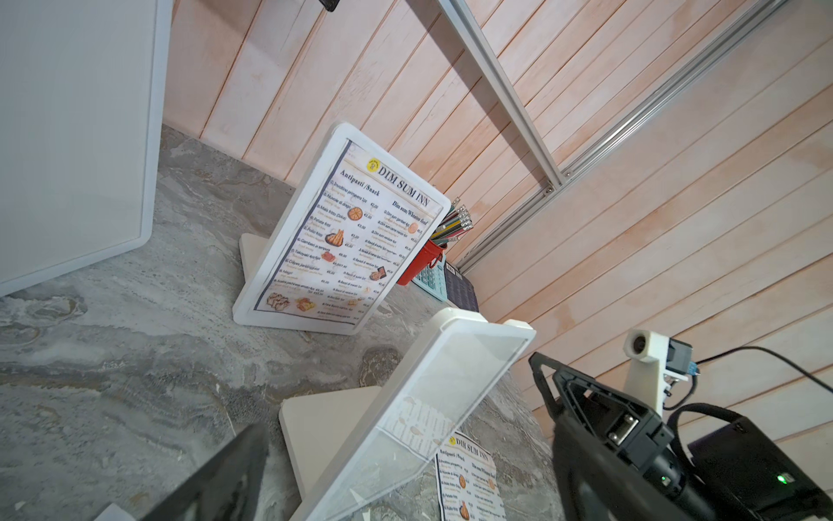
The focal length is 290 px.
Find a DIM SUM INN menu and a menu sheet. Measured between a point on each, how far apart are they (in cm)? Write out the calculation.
DIM SUM INN menu: at (368, 219), depth ≈ 30.5 cm
Menu sheet: at (467, 471), depth ≈ 40.4 cm
Difference in the image plane ≈ 33.5 cm
Depth difference = 40.4 − 30.5 = 9.9 cm
Distance = √(difference in the image plane² + depth difference²) = √(33.5² + 9.9²) = 34.9 cm
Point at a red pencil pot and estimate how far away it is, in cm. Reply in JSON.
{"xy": [429, 255], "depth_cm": 56.6}
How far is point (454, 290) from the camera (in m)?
0.764
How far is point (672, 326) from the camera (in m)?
0.637
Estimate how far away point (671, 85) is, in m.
0.710
